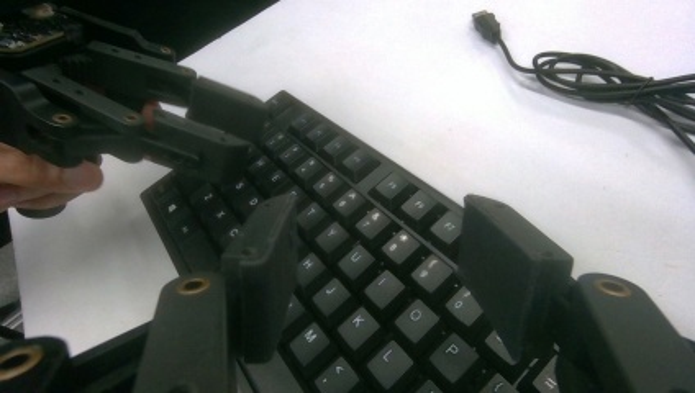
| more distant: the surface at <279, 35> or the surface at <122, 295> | surface at <279, 35> |
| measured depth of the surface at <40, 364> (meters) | 0.052 |
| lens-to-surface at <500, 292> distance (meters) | 0.082 |
